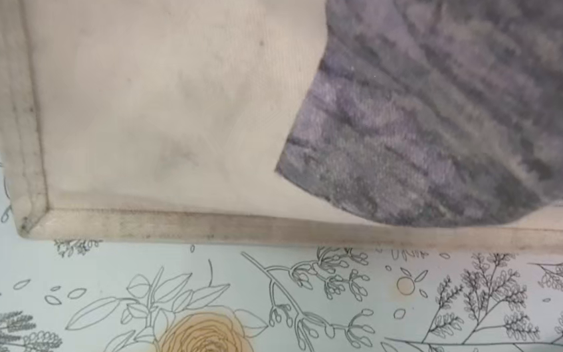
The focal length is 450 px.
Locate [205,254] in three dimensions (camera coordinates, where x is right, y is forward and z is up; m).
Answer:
(-0.033, 0.216, -0.035)

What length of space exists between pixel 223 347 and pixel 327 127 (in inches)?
4.26

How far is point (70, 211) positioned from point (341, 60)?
0.146 m

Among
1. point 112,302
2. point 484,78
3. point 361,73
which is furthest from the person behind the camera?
point 112,302

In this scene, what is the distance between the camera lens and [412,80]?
0.104m

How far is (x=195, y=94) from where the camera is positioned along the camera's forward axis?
15.5cm

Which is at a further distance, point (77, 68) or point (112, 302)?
point (112, 302)

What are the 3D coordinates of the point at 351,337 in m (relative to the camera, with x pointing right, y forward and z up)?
(0.033, 0.199, -0.068)

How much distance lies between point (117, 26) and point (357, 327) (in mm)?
146

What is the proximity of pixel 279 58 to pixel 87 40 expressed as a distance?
0.061 meters

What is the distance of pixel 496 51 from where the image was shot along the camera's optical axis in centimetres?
7.7

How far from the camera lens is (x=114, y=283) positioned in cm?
20.7

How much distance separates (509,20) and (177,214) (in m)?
0.177

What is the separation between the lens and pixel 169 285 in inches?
8.18

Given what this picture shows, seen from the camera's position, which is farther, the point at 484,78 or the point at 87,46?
the point at 87,46

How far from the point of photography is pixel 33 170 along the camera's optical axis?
0.196m

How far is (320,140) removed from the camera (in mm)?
138

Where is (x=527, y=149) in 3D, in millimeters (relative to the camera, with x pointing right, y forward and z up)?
(53, 89, 5)

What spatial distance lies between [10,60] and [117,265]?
9.0cm

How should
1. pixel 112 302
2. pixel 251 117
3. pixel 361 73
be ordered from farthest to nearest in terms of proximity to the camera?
pixel 112 302
pixel 251 117
pixel 361 73

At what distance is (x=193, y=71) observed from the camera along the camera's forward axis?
151mm

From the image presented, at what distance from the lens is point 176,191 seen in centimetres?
18.5
